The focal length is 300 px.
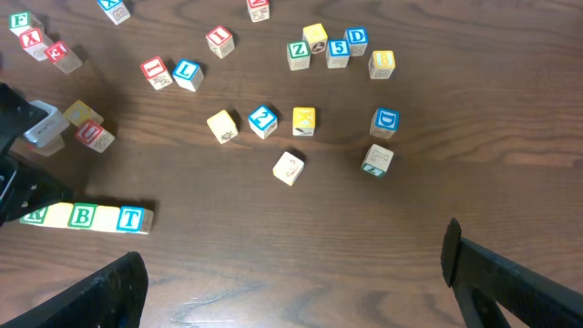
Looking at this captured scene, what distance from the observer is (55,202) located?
36.2 centimetres

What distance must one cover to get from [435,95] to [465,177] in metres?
0.134

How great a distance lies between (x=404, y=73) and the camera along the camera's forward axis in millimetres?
468

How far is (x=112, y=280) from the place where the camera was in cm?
7.7

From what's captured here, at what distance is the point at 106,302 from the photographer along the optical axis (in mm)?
74

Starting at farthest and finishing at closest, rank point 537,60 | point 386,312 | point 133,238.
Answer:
1. point 537,60
2. point 133,238
3. point 386,312

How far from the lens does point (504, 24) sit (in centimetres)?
50.1

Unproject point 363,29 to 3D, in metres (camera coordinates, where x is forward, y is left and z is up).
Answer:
(0.454, -0.116, 0.205)

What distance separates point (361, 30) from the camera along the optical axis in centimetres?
45.4

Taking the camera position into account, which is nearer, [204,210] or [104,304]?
[104,304]

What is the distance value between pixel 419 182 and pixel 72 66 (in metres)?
0.552

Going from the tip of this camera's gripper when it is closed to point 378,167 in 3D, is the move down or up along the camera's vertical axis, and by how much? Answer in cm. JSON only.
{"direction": "up", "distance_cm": 2.9}

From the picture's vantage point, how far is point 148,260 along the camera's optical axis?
1.244 feet

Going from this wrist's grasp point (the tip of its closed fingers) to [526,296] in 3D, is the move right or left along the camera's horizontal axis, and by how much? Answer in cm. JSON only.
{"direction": "right", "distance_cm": 5.2}

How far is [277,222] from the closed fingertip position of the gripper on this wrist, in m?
0.304

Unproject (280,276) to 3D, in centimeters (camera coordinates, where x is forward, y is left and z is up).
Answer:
(37.5, 1.1, -14.5)

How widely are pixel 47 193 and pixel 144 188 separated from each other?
0.106 m

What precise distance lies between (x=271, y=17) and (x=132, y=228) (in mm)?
389

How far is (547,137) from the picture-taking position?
0.438 meters

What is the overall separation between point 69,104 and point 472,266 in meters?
0.541

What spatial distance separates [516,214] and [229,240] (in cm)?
39.1

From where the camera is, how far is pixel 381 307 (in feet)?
1.196

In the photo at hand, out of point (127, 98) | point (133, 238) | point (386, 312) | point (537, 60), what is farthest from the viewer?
point (537, 60)

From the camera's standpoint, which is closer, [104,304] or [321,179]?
[104,304]

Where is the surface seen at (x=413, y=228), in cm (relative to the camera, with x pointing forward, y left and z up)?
(39.4, -16.7, -8.8)

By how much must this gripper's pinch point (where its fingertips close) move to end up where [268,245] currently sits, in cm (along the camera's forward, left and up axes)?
(29.1, 2.6, -7.3)
